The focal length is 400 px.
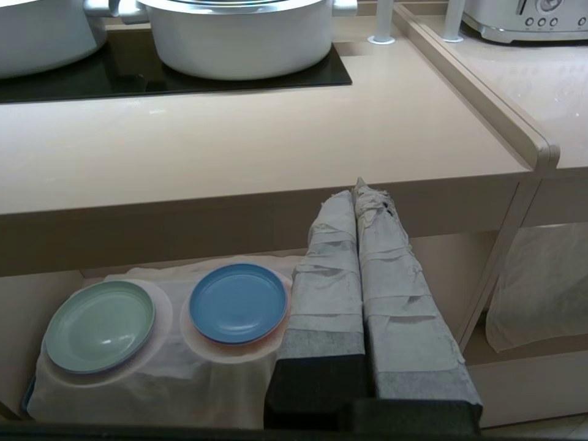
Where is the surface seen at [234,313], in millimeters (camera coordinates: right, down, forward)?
(-120, 191, 813)

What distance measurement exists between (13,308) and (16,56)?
0.438 metres

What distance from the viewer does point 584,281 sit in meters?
0.790

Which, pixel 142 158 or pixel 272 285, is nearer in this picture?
pixel 142 158

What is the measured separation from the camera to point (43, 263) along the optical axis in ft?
1.560

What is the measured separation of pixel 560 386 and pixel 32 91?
1.249 m

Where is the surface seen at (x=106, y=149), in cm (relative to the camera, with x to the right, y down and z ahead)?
(-23.6, -8.9, 51.4)

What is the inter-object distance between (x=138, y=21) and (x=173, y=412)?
27.33 inches

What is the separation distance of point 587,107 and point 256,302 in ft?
2.234

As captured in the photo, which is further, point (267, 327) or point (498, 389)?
point (498, 389)

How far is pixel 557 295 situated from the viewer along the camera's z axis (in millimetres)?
806

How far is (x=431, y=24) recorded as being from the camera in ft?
2.911

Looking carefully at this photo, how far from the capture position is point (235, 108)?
23.30 inches

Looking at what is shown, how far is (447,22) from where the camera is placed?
2.622 ft

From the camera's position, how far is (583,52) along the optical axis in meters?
0.749

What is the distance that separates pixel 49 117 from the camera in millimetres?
587

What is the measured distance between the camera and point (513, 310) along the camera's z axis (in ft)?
2.636

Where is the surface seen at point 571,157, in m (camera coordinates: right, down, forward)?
(0.346, -0.079, 0.466)

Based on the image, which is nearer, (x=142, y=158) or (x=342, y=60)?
(x=142, y=158)

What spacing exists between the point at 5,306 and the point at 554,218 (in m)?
0.906

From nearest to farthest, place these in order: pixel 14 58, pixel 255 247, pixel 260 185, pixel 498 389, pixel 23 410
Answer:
pixel 260 185 < pixel 255 247 < pixel 14 58 < pixel 23 410 < pixel 498 389

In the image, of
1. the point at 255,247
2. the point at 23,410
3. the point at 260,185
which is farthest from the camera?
the point at 23,410

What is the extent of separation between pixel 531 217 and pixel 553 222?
43 mm
